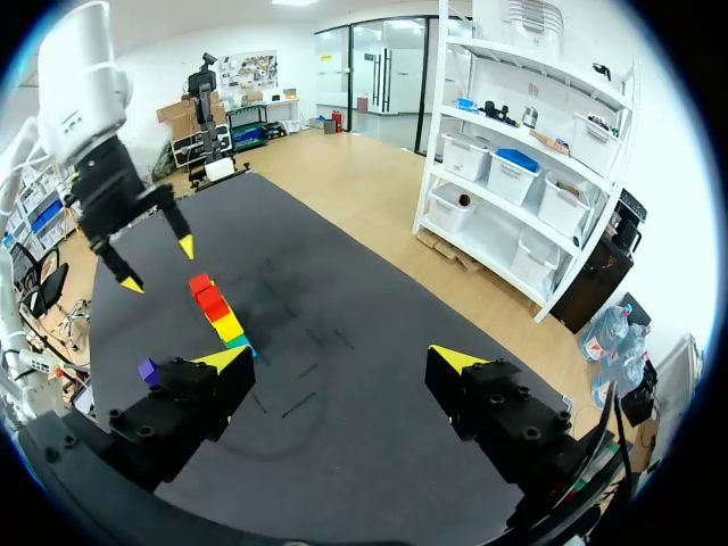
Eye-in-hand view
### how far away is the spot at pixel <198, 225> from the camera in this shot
0.574 m

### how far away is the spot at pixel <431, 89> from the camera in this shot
2.326 m

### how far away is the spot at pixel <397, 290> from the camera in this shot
0.433 m

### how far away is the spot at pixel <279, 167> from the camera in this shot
2.573 m

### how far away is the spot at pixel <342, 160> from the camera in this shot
2.718 m

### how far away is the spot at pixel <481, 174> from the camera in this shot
1.190 m

